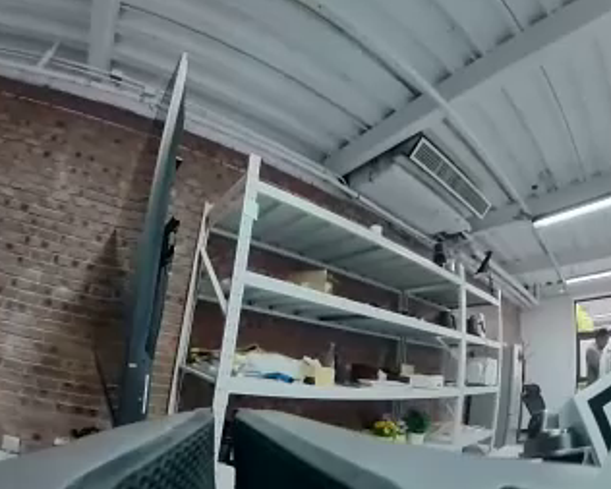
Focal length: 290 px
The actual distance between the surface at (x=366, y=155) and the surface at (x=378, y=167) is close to 0.14 m.
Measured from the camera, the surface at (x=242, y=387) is 1.00 m away.
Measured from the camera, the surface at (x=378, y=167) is 2.42 m away.
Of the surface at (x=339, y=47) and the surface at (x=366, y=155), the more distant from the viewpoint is the surface at (x=366, y=155).
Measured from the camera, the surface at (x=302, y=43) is 1.68 m away.
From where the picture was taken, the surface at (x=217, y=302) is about 1.67 m away.
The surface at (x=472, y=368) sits 2.53 m from the camera.
